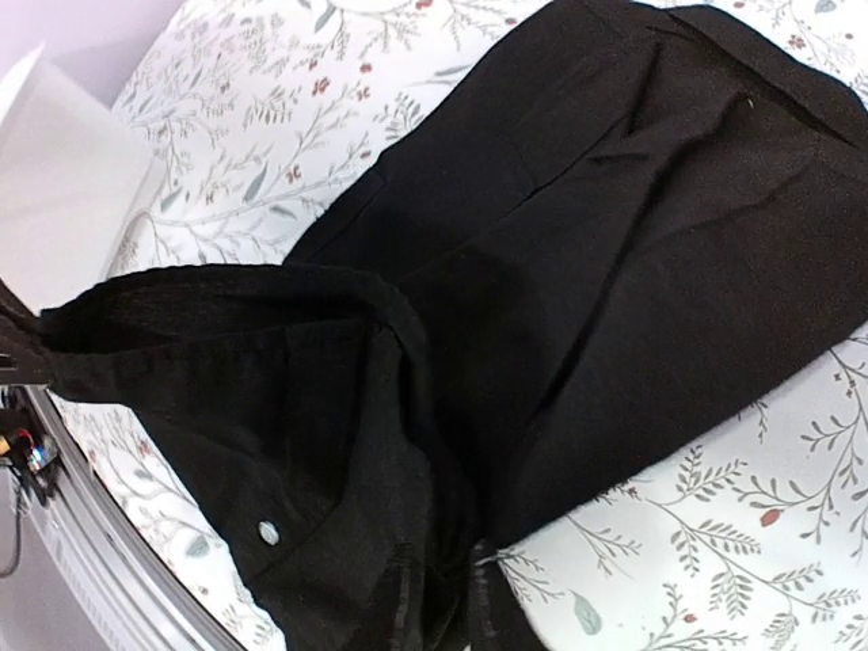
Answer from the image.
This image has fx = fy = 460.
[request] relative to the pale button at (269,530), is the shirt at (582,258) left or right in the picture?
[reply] Right
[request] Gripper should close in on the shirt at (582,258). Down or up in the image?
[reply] Up
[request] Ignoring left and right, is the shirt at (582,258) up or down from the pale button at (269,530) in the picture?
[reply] Up
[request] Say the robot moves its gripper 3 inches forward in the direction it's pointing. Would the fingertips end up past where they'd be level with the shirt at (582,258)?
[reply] Nope
